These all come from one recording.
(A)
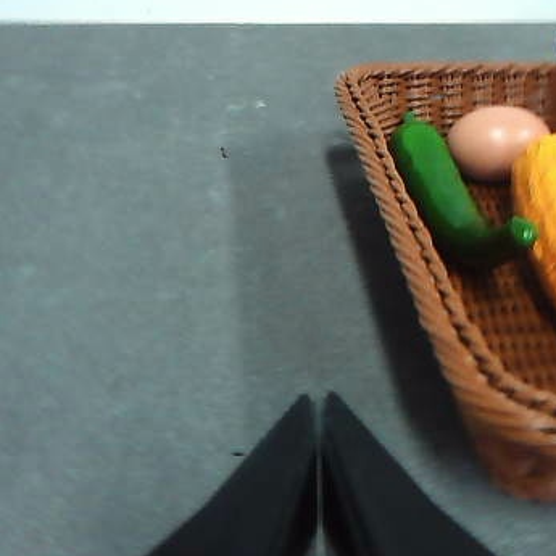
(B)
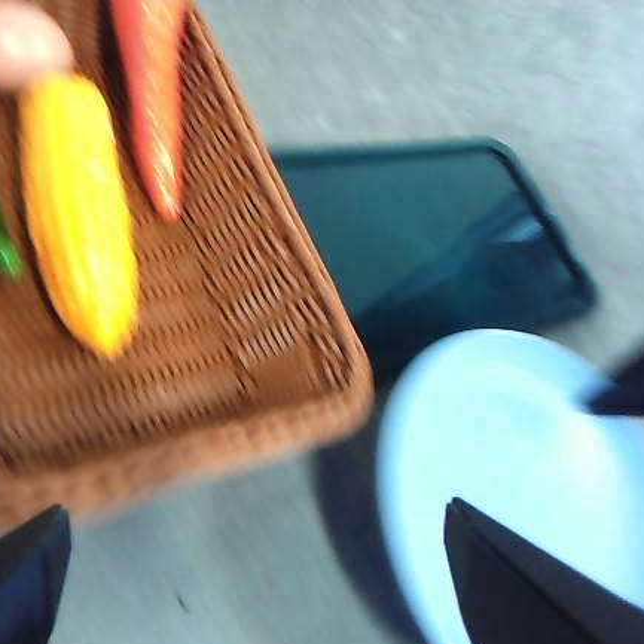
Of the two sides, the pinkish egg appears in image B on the left.
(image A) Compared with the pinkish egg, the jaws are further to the left in the image.
